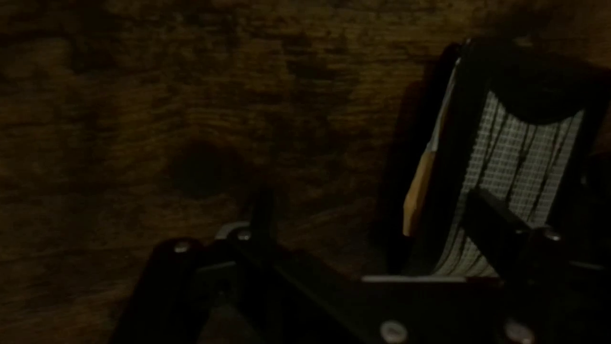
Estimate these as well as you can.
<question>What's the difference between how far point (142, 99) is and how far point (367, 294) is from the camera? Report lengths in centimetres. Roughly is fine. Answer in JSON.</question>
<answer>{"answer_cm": 6}</answer>
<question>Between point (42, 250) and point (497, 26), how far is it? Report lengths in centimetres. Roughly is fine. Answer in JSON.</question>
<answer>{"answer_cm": 22}</answer>
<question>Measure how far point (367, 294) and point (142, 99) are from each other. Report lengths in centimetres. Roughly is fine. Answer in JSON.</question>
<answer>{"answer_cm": 11}</answer>
